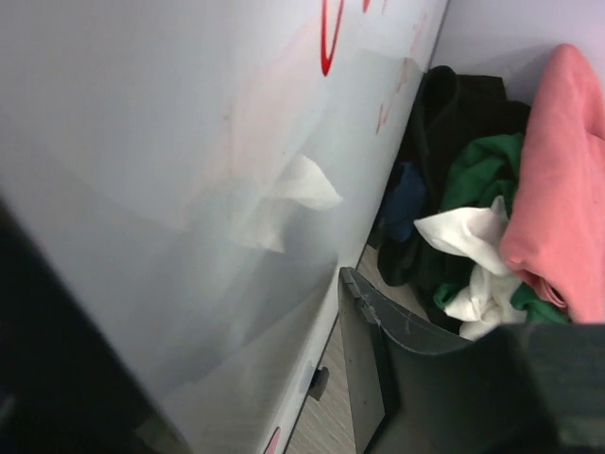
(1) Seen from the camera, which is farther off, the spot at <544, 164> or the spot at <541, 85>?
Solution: the spot at <541, 85>
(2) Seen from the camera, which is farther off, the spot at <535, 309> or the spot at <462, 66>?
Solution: the spot at <462, 66>
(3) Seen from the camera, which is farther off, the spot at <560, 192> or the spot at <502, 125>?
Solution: the spot at <502, 125>
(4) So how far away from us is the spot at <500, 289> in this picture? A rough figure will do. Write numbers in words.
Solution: three hundred twenty-nine millimetres
